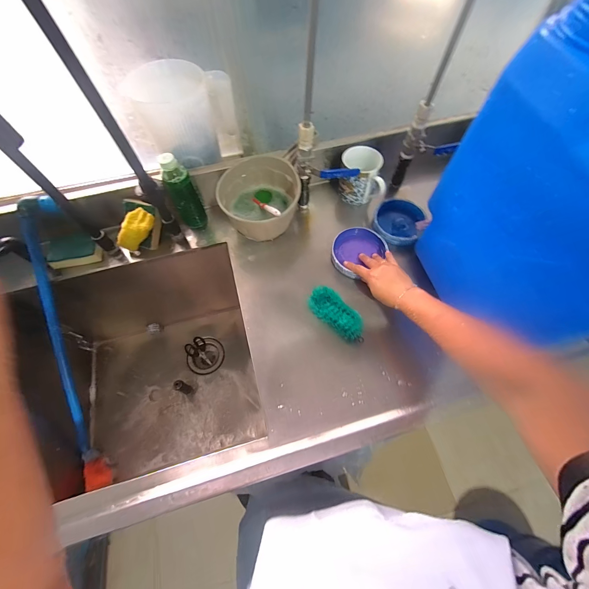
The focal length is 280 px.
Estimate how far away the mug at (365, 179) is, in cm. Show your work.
Opposite edges: (361, 145), (361, 205)
True size parallel to the image plane ≈ 14.3 cm
Apparent size = 205 − 145 = 60 px
Depth = focal length × true size ÷ apparent size = 280 × 14.3 ÷ 60 = 66.7 cm
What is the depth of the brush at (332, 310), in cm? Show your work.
Opposite edges: (312, 290), (362, 339)
True size parallel to the image plane ≈ 14.0 cm
Apparent size = √((362 − 312)² + (339 − 290)²) = 70 px
Depth = focal length × true size ÷ apparent size = 280 × 14.0 ÷ 70 = 56.0 cm
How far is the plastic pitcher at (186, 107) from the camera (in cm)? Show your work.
Opposite edges: (120, 91), (231, 91)
True size parallel to the image plane ≈ 23.3 cm
Apparent size = 231 − 120 = 111 px
Depth = focal length × true size ÷ apparent size = 280 × 23.3 ÷ 111 = 58.8 cm
